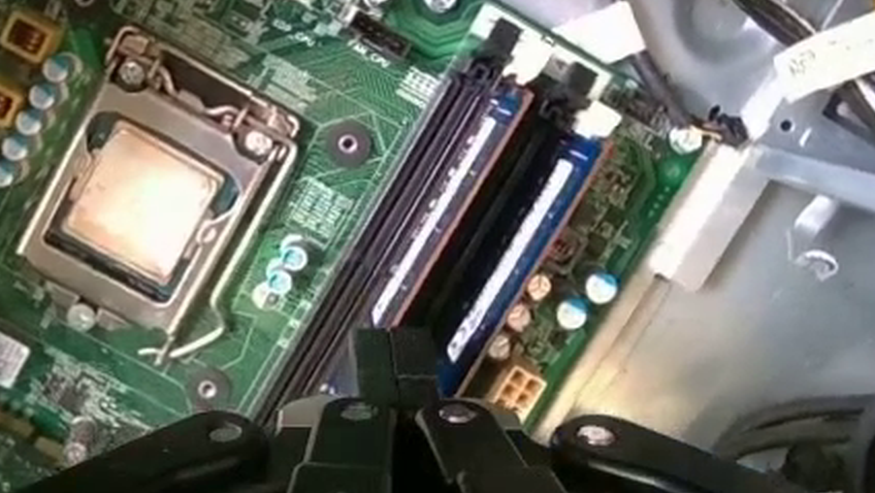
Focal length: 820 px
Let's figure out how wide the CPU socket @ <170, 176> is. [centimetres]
5.1 centimetres
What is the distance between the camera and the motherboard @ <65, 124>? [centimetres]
20.3 centimetres
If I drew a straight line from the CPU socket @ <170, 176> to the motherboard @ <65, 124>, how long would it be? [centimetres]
2.9 centimetres
